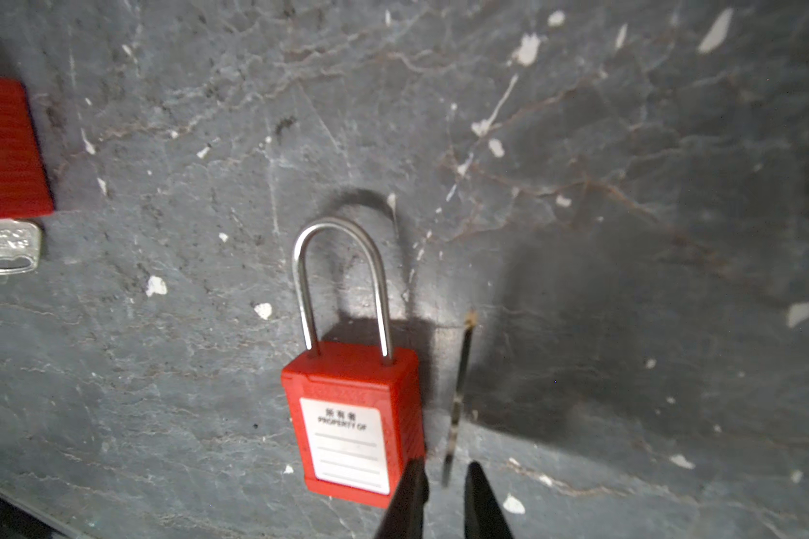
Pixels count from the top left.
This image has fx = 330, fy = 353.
Operator: How much do I need to move up or down, in my own frame, to center the gripper on the red padlock at (354,417)?
Robot: 1.3 centimetres up.
Operator: Which way should you move, and how far in each direction, so you point directly at the thin key at (458,401)?
Robot: 0.6 centimetres to the right, 0.7 centimetres up.
Operator: How far is the red padlock at (354,417) displaced sideways from the gripper fingers?
(1) 2.5 centimetres to the left (2) 2.5 centimetres to the right
Robot: 1
Operator: How far does the TCP still need to travel forward to reach the level of the thin key at (458,401)?
(1) 2.0 centimetres (2) 4.3 centimetres
Robot: 1
Operator: Along the approach direction, how far is the red padlock at (354,417) past the fingertips?
(1) 1.9 centimetres (2) 0.9 centimetres
Robot: 2
